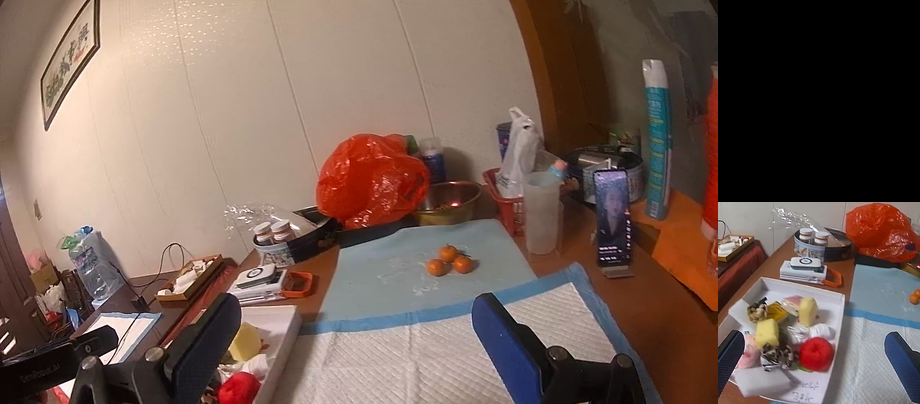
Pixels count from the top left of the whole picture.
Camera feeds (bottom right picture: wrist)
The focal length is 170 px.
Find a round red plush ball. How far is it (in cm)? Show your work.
Pixel: (816, 353)
Edges: (798, 353), (834, 354)
Apparent span = sqrt((834 - 798)**2 + (354 - 353)**2) = 36 px
Physical span ~ 6.6 cm
Distance from the camera = focal length * physical span / apparent span = 170 * 6.6 / 36 = 31.2 cm
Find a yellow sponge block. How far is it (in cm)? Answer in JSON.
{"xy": [767, 333], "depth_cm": 30.2}
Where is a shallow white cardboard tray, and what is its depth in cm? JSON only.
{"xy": [772, 283], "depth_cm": 48.8}
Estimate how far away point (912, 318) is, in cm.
45.0
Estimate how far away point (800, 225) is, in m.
0.759
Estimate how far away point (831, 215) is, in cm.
81.4
